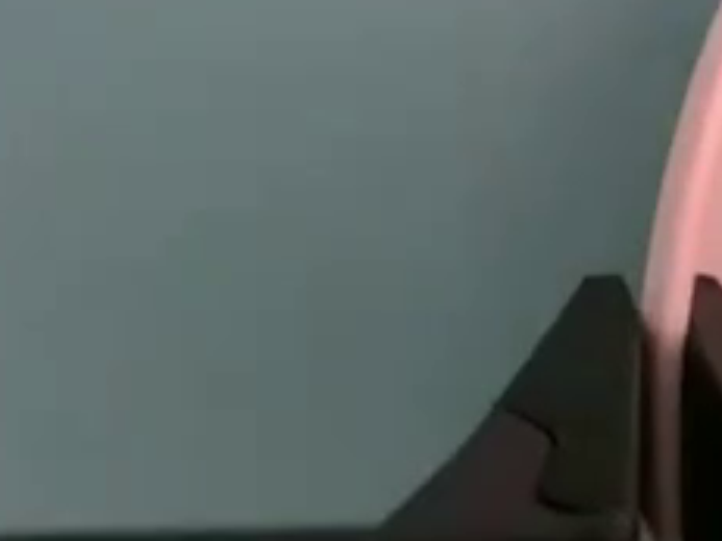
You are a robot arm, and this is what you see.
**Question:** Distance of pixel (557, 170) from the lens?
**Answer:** 5.4 inches

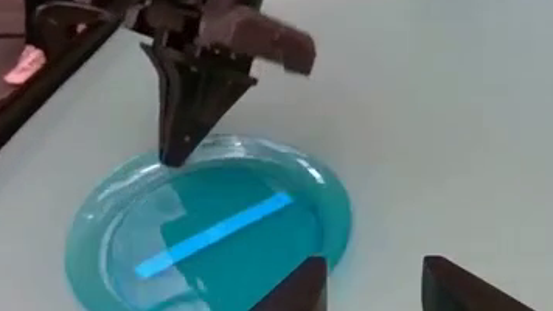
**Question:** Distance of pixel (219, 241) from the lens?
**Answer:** 11.7 inches

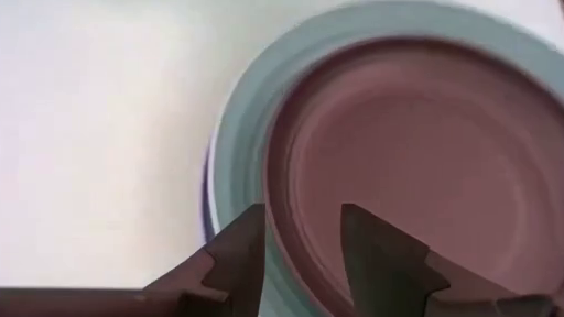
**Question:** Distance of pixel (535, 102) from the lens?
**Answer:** 9.1 inches

